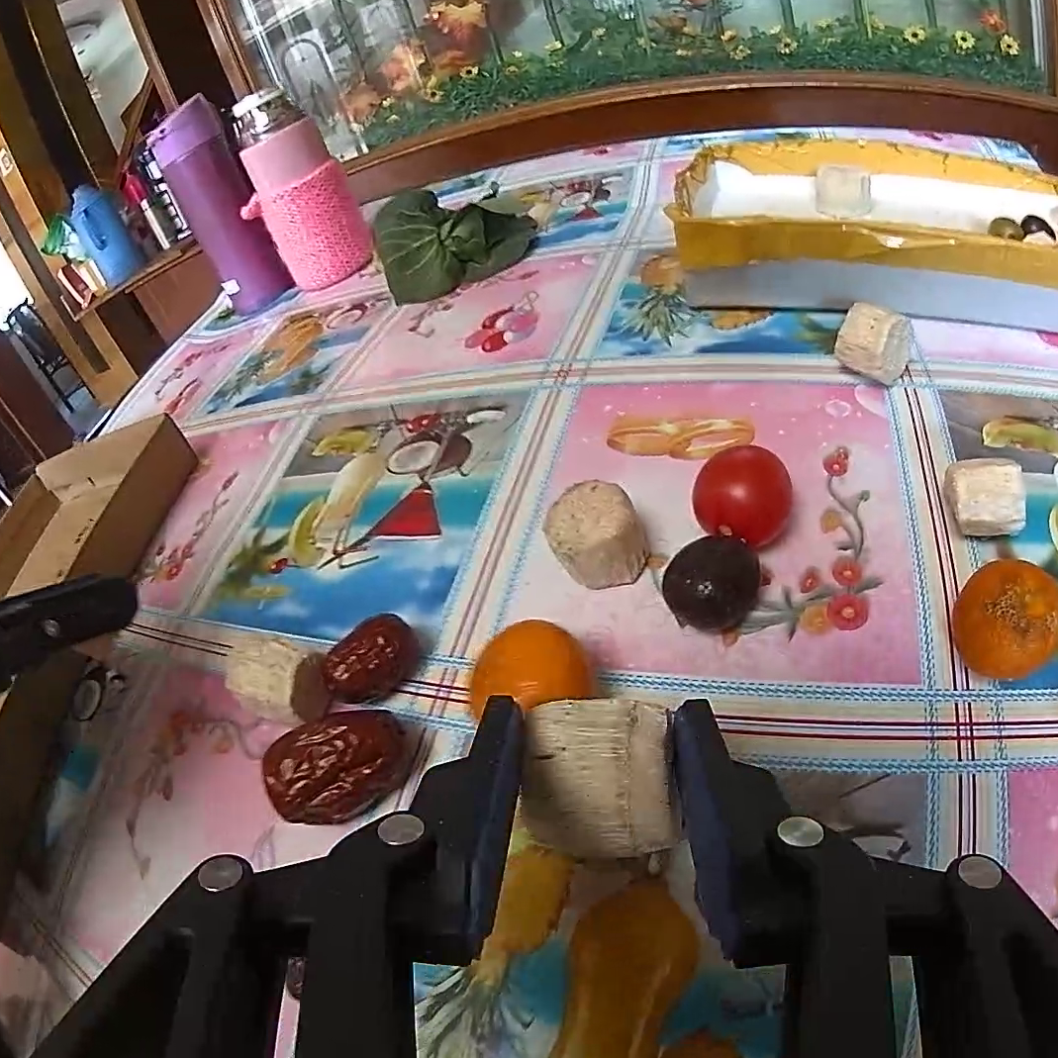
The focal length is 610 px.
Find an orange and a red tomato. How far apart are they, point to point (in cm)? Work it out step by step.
Orange: at (1009, 612), depth ~ 11.9 cm
Red tomato: at (740, 486), depth ~ 16.5 cm
Gap in the image plane ~ 6.6 cm
Depth gap = 16.5 - 11.9 = 4.6 cm
Straight-line distance = sqrt(gap in the image plane**2 + depth gap**2) = sqrt(6.6**2 + 4.6**2) = 8.0 cm
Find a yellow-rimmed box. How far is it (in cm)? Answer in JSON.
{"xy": [757, 244], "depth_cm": 22.9}
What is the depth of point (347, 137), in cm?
112.3
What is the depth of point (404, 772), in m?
0.156
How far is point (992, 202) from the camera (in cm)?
29.5
